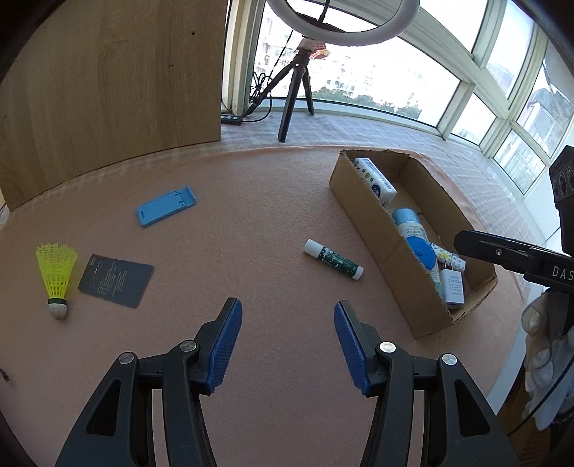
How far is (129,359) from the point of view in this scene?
6.2 centimetres

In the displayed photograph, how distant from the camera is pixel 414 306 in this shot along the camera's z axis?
0.679 feet

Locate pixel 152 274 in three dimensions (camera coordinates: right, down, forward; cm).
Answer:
(-14.4, 3.1, 20.1)

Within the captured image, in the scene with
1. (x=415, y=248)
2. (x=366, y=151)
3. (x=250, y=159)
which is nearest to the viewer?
(x=415, y=248)

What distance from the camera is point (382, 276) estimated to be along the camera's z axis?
0.830ft

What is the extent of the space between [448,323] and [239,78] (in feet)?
1.704

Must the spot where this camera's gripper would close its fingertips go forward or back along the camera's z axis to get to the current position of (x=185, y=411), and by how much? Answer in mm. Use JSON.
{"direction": "back", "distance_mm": 85}

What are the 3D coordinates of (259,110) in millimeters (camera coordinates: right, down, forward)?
(-68, -321, 454)

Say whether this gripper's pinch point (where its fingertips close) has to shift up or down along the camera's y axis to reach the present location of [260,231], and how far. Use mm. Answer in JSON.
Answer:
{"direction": "up", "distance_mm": 50}

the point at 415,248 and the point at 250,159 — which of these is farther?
the point at 250,159

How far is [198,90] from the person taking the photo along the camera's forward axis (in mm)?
274

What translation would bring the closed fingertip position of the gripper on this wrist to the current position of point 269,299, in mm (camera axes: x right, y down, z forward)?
(-19, 19, 82)

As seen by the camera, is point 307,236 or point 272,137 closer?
point 307,236

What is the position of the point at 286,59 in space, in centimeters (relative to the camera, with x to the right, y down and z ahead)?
(-0.3, -39.5, 34.8)

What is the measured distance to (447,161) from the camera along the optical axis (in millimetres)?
571

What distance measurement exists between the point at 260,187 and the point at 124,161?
26.1 centimetres

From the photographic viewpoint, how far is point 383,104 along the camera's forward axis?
595 mm

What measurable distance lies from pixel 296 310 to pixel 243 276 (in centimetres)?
6.4

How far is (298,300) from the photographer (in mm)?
218

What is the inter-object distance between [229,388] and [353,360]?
0.443ft

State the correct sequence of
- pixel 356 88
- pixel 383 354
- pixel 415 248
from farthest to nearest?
pixel 356 88 > pixel 415 248 > pixel 383 354

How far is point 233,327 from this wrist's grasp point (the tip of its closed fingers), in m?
0.039

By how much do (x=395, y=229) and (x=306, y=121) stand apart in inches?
15.03

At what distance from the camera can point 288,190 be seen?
306 mm

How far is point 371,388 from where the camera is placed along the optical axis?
0.060 m

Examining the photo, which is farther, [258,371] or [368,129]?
[368,129]

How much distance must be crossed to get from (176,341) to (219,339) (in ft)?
0.406
